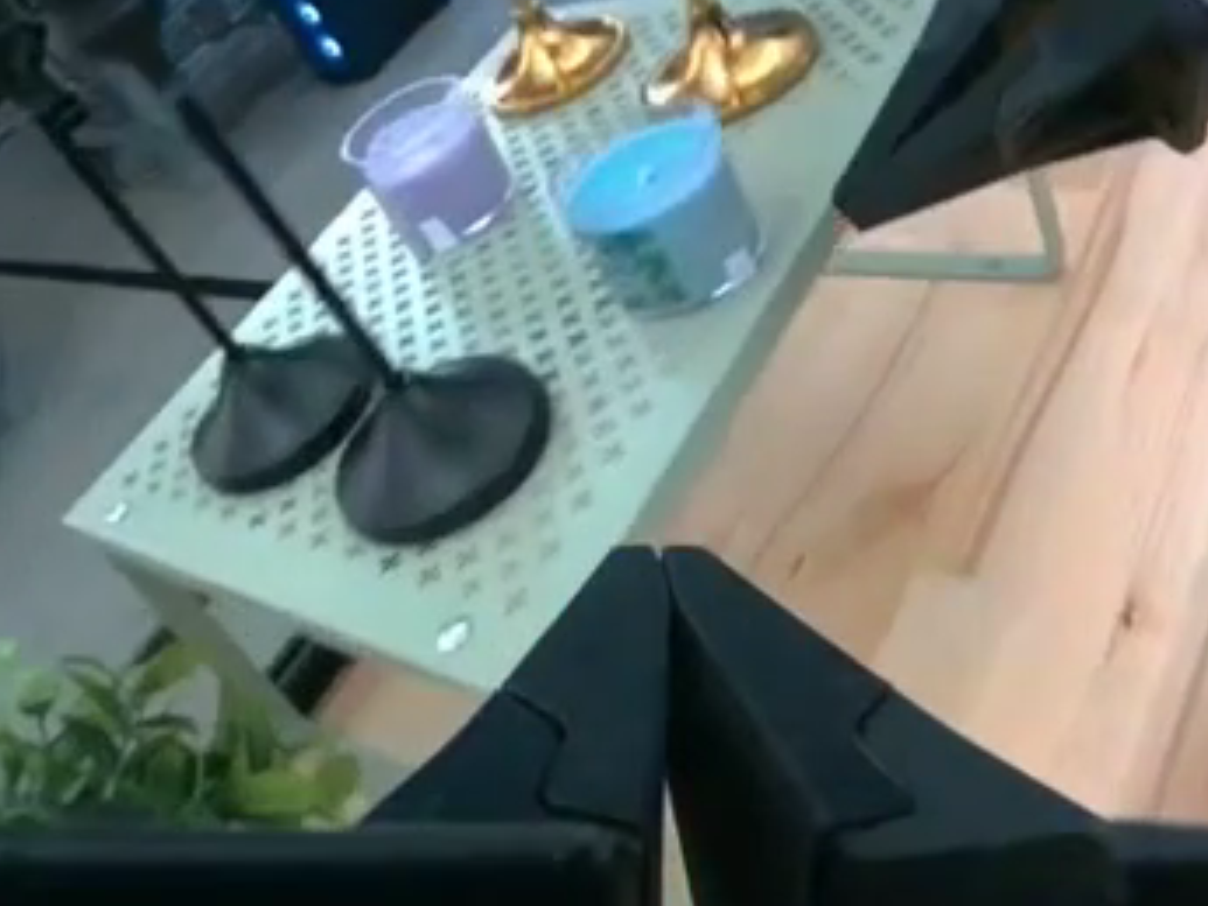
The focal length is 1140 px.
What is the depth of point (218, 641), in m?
0.412
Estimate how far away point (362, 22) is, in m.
3.953
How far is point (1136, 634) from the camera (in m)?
0.369
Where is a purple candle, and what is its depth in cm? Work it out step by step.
Location: (418, 148)
Edge pixels: (380, 202), (485, 127)
Size in the image = √((485 - 380)² + (202 - 127)²) = 129 px
Physical size ≈ 4.7 cm
Depth = focal length · physical size / size in the image = 1140 · 4.7 / 129 = 41.5 cm
